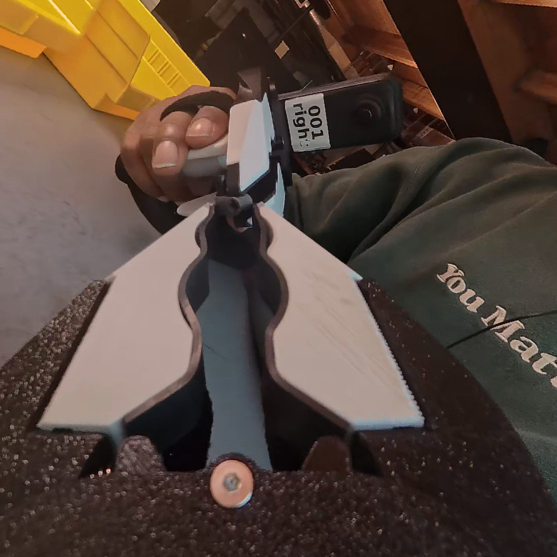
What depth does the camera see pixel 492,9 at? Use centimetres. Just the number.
383.1
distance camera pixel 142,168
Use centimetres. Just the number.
23.5
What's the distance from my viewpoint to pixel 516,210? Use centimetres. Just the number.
31.8
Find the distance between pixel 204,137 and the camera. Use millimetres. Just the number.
174
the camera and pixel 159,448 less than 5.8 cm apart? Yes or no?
no
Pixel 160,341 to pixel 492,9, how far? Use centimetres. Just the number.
513.8
